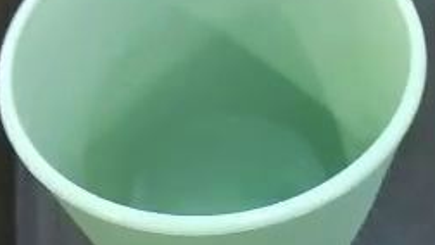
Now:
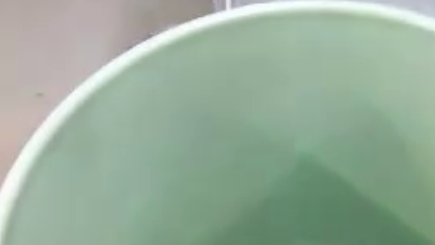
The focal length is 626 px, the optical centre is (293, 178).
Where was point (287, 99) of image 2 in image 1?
moved
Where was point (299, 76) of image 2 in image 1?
moved
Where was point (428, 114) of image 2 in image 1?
moved
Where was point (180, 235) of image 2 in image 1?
moved
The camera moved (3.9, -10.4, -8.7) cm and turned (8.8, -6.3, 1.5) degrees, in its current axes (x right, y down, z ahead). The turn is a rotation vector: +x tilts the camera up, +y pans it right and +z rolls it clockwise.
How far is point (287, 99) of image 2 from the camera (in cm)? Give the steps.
In image 1: it moved, so can't triangulate
Depth: about 12.7 cm
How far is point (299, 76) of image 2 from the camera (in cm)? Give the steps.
In image 1: it moved, so can't triangulate
Depth: about 12.3 cm
